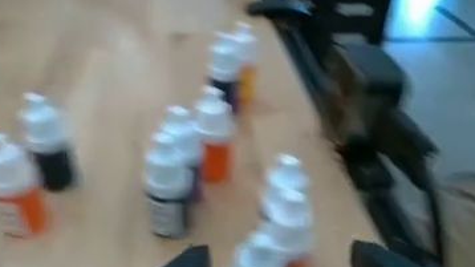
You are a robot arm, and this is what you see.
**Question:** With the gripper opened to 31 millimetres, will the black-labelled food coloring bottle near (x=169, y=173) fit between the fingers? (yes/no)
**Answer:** Yes

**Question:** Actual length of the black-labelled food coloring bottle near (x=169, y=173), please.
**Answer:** About 49 millimetres

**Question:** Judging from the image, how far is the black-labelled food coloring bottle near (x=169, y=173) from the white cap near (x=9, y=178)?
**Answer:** About 70 millimetres

